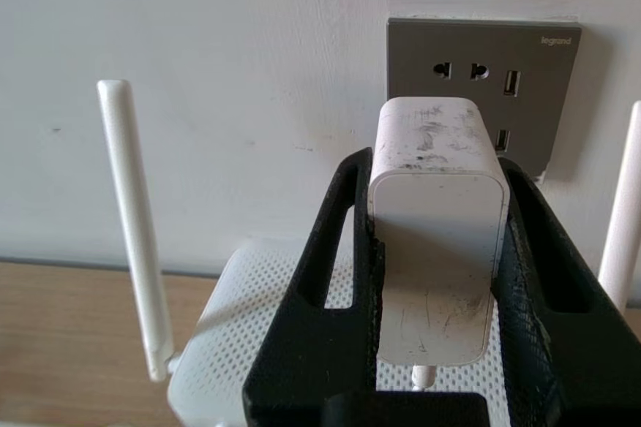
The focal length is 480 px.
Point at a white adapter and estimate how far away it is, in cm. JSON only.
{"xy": [438, 187], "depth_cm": 9.5}
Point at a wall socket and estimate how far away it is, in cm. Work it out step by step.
Position in the image: (497, 63)
Endpoints: (388, 94), (564, 99)
Size in pixels = sqrt((564 - 388)^2 + (99 - 94)^2) = 176 px
Real size ≈ 8.9 cm
Depth = focal length * real size / size in pixels = 480 * 8.9 / 176 = 24.3 cm
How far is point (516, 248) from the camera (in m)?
0.090
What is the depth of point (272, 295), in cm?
29.0
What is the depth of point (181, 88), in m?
0.264
